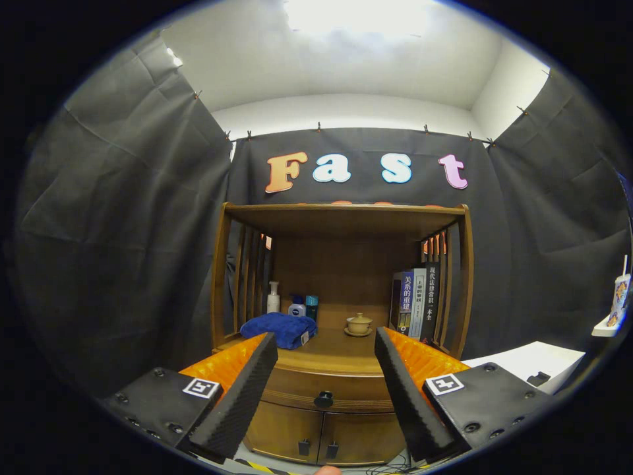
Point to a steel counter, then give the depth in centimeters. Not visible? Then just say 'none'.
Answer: none
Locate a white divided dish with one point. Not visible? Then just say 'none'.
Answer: none
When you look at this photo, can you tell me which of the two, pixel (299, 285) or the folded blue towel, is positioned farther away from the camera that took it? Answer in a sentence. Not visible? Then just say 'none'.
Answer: I'd go with pixel (299, 285).
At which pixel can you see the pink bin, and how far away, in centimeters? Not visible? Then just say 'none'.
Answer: none
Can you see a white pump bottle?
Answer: Yes.
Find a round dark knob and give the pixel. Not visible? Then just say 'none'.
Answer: (324, 399)
